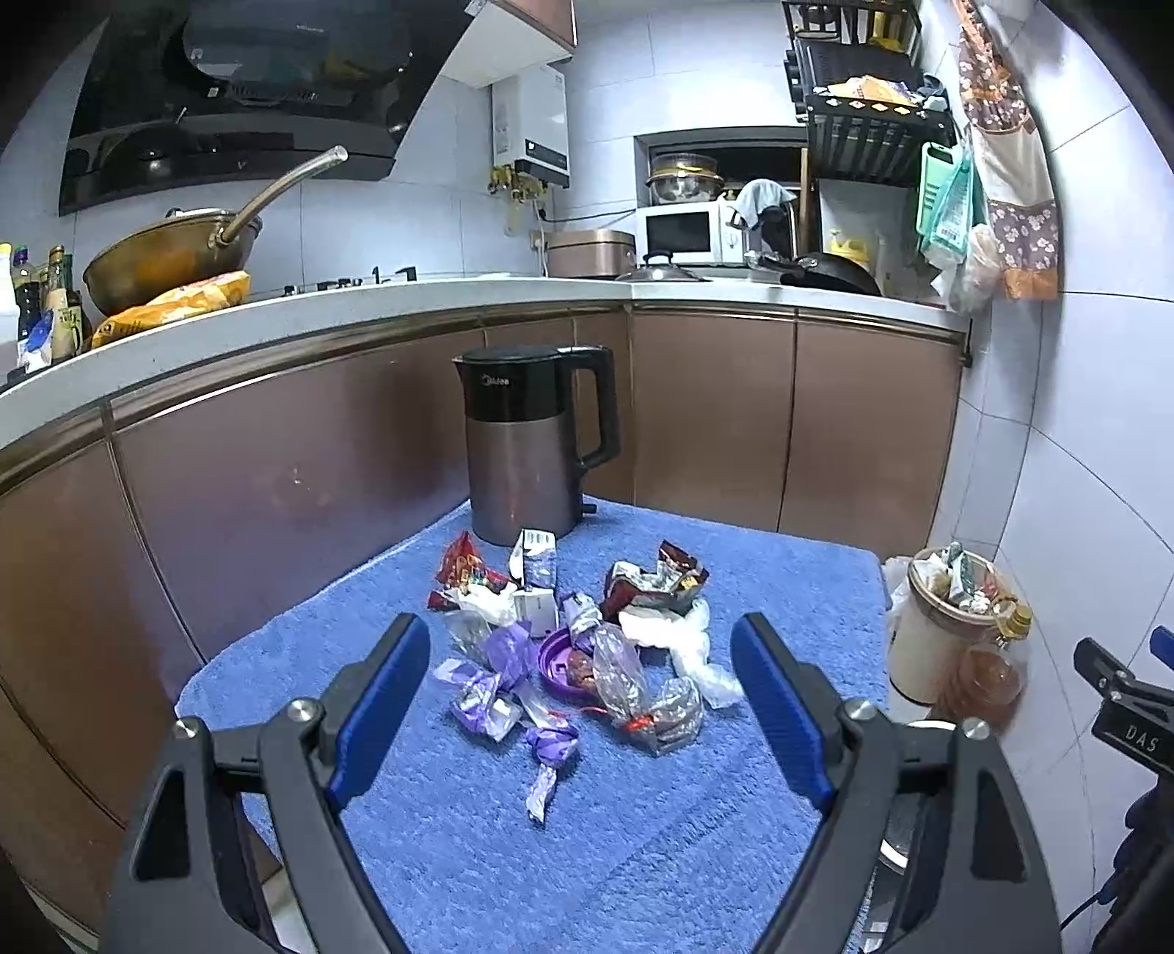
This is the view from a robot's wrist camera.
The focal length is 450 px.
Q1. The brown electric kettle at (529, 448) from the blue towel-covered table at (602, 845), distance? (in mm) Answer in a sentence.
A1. From the brown electric kettle at (529, 448) to the blue towel-covered table at (602, 845) it is 424 mm.

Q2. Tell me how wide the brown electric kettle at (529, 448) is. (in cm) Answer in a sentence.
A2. The brown electric kettle at (529, 448) measures 19.4 cm across.

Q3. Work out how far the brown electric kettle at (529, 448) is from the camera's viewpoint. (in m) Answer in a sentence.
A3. The brown electric kettle at (529, 448) sits 0.535 m from the camera.

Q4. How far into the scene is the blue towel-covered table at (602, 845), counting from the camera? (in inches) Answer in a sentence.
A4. The blue towel-covered table at (602, 845) sits 8.5 in from the camera.

